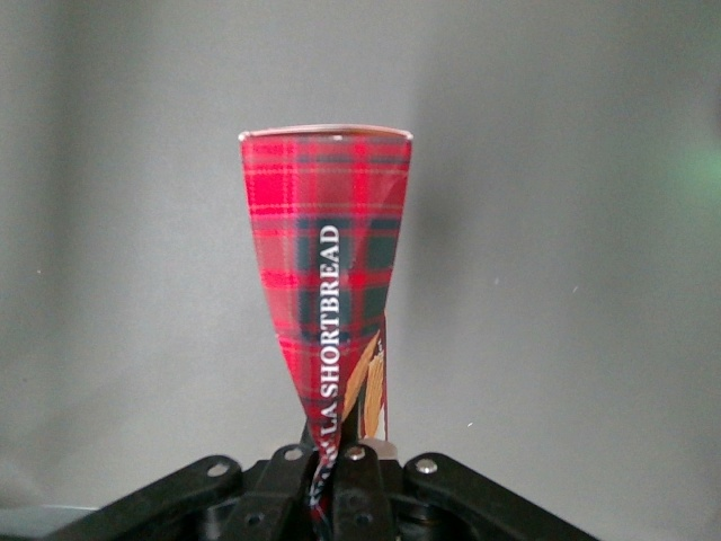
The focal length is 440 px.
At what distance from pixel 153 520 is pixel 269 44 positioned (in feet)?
1.75

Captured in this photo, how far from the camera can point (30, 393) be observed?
570mm

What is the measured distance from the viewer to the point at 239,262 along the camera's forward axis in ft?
1.83

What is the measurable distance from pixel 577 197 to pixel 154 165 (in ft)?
1.77

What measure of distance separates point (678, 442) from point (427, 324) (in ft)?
1.47

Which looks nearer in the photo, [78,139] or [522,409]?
[78,139]

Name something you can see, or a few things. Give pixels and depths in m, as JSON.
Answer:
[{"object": "box", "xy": [328, 271], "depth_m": 0.107}]

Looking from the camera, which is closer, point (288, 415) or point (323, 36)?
point (323, 36)

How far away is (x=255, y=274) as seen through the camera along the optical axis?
565mm

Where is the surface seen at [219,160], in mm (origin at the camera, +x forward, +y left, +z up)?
(532, 177, 141)

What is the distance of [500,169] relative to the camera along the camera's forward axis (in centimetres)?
56.3

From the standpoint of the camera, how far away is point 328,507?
0.12m

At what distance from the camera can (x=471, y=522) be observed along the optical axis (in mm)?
91

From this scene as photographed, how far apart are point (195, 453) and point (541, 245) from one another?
1.823ft

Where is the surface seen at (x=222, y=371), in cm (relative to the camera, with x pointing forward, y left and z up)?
(58.6, 19.0, -12.7)

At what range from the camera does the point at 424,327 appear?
0.60 m

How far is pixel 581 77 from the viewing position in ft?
1.80
